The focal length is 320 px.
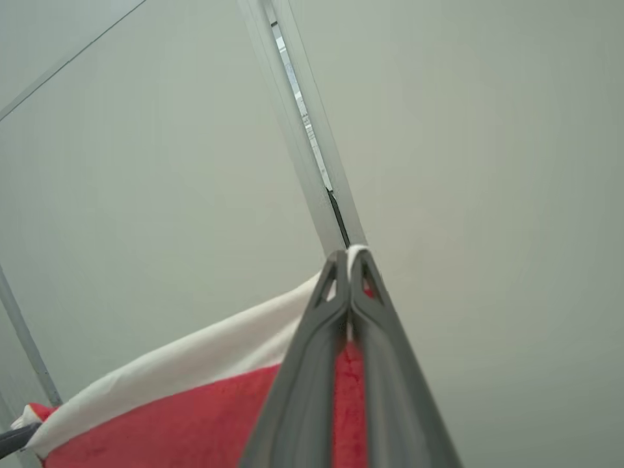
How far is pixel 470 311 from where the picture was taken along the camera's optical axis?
0.453 meters

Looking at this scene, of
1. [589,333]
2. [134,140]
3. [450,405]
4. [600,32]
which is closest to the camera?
[600,32]

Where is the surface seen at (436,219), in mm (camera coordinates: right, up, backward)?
(178, 21, -445)

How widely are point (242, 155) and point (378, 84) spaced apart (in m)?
0.241

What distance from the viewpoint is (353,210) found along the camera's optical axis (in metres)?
0.485

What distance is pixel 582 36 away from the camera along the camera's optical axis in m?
0.330

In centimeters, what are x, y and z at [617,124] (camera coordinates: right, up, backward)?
(36.2, 13.0, -33.9)

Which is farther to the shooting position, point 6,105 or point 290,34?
point 6,105

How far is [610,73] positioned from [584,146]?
8.5 cm

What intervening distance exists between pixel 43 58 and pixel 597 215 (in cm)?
100.6

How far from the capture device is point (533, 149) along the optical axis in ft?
1.246

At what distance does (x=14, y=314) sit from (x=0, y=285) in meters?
0.082

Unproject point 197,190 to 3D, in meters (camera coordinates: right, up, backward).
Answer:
(-0.201, 0.078, -0.582)

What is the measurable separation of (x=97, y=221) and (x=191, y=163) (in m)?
0.278

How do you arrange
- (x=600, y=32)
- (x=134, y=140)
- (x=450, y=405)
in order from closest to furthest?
(x=600, y=32) < (x=450, y=405) < (x=134, y=140)

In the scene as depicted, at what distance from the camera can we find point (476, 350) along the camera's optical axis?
1.508 ft

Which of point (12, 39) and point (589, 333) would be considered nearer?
point (589, 333)

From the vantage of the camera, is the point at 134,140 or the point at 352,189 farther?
the point at 134,140

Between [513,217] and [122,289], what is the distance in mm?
741

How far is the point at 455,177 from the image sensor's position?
42.5 centimetres

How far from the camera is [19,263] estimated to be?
823 millimetres

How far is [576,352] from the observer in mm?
406

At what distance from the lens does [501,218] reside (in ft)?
1.354
